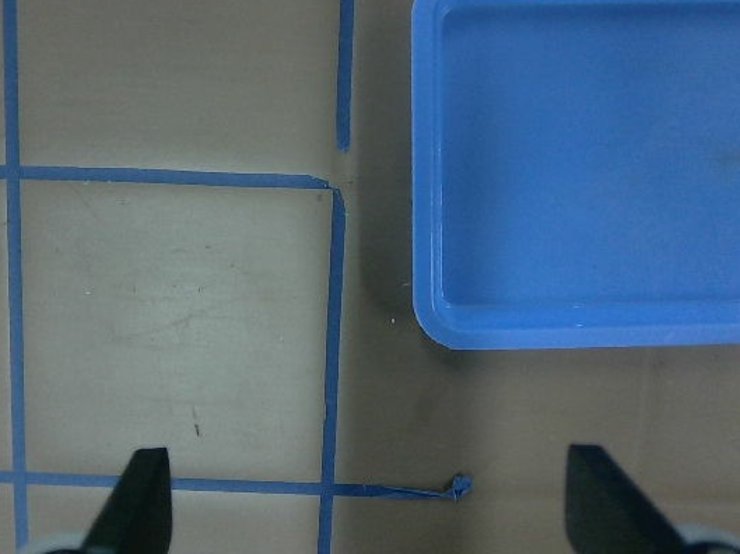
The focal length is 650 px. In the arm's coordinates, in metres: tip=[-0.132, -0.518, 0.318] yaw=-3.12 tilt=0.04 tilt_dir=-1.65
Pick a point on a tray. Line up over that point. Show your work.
Tray: at (589, 88)
Going straight down, the gripper lands at: (340, 263)
Offset right in the picture ≈ 0.183 m
Offset up in the picture ≈ 0.124 m
Picture right, in the arm's axes = (cos(yaw), sin(yaw)) = (cos(-3.12), sin(-3.12)) = (-1.000, -0.022)
Picture up, in the arm's axes = (-sin(yaw), cos(yaw)) = (0.022, -1.000)
Move = offset right × picture right + offset up × picture up = 0.183 × (-1.000, -0.022) + 0.124 × (0.022, -1.000) = (-0.180, -0.128) m
Goal = tip + move = (-0.132, -0.518) + (-0.180, -0.128) = (-0.312, -0.646) m
Length of the move = √((-0.180)² + (-0.128)²) = 0.221 m
Lined up before the move (within 0.02 m)? 0.221 ≥ 0.02, so no
